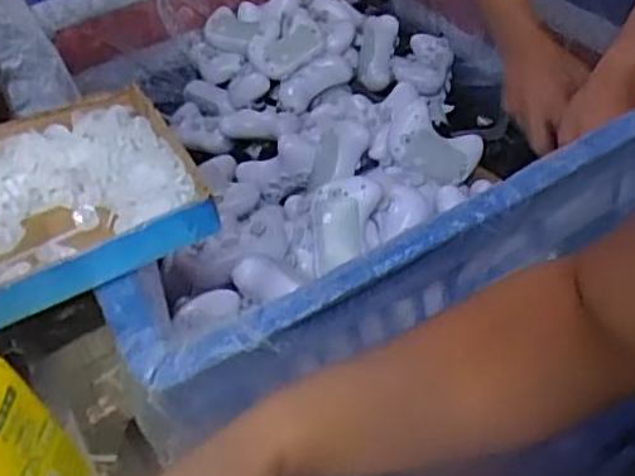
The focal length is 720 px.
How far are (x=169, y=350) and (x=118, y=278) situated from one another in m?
0.079

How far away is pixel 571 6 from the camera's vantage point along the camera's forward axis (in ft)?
2.689

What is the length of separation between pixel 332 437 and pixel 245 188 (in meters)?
0.533

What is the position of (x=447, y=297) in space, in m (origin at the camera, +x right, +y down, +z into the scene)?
(0.100, 0.045, 0.551)

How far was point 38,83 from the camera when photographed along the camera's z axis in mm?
755

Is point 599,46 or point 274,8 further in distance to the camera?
point 274,8

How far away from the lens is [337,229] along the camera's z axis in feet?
2.347

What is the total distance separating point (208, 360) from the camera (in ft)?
1.446

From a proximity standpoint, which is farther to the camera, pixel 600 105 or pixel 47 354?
pixel 600 105

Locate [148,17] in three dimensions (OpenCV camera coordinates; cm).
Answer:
(-26.1, -34.5, 114.0)

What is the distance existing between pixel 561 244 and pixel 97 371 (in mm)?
379

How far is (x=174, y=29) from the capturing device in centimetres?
116.9

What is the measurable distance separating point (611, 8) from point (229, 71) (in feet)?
1.819

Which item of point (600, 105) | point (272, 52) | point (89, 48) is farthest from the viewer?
point (89, 48)

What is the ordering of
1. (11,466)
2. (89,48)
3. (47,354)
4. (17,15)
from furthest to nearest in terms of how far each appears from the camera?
1. (89,48)
2. (17,15)
3. (47,354)
4. (11,466)

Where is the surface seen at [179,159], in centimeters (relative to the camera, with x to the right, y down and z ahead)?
(-10.3, -6.0, 56.1)

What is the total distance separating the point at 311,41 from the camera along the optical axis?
41.01 inches

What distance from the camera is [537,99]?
0.795 m

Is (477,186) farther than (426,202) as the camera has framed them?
Yes

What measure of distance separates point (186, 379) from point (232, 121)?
0.628 m

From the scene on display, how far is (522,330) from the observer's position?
38.2cm

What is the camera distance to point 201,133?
1.057 meters

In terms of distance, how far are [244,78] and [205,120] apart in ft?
0.273
